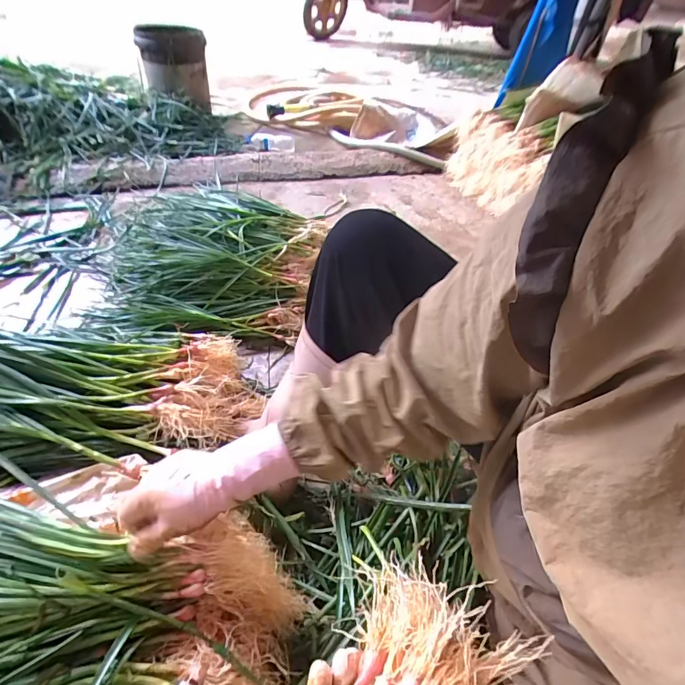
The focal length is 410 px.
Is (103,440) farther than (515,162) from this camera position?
No

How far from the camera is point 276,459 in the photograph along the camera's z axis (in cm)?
40.7

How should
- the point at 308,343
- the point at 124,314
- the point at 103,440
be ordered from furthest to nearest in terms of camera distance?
the point at 124,314
the point at 103,440
the point at 308,343

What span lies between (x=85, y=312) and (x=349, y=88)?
1587 millimetres

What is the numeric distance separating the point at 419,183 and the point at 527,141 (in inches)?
16.10

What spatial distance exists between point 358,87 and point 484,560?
1986 mm

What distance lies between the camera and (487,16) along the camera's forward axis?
2.230m

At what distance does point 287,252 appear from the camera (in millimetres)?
1025

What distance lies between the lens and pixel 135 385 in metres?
0.704

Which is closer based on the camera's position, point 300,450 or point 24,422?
point 300,450

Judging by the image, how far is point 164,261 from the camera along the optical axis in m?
0.994

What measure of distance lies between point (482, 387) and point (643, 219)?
15.8cm

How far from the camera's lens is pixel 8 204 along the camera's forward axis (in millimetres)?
1257

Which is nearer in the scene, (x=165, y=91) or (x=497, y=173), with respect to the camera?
(x=497, y=173)

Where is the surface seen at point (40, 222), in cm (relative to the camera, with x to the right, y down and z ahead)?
(-89.1, -35.4, 121.5)

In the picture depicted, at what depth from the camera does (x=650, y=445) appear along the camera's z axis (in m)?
0.197

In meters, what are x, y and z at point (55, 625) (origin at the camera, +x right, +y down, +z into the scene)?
(-0.298, 0.294, 0.428)

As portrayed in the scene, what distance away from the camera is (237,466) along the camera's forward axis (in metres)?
0.411

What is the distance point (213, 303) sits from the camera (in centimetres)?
100.5

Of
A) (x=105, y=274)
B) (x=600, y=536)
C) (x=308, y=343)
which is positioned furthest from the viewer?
(x=105, y=274)

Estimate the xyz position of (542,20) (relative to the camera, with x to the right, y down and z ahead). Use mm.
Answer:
(675, -1088, 1391)

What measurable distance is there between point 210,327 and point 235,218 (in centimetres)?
28.6

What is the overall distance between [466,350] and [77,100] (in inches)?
67.93
